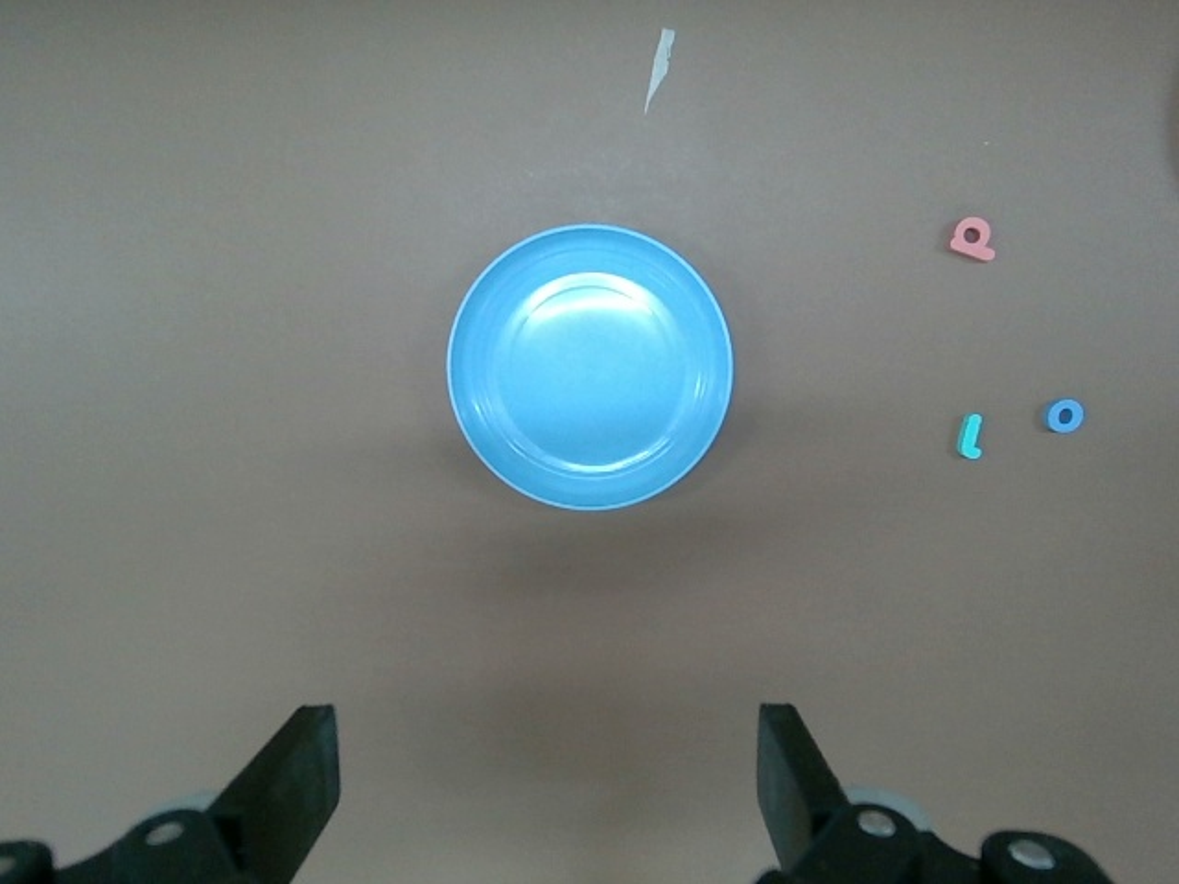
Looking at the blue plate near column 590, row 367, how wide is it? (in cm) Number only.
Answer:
19.5
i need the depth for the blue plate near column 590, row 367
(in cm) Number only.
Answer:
51.2
